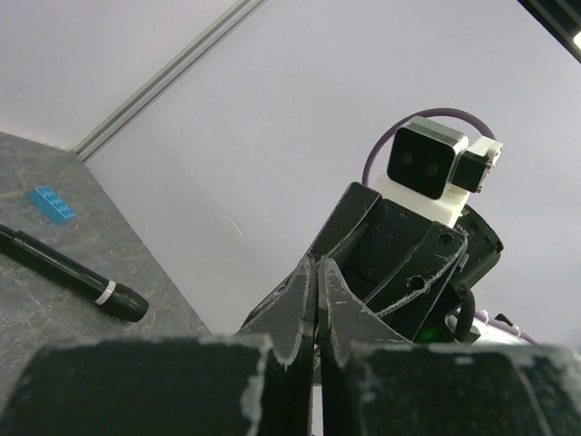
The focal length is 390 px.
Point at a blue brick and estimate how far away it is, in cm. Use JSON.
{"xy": [41, 195], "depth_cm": 61.2}
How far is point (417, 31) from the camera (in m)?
0.826
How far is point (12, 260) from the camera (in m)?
0.497
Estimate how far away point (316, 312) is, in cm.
9.6
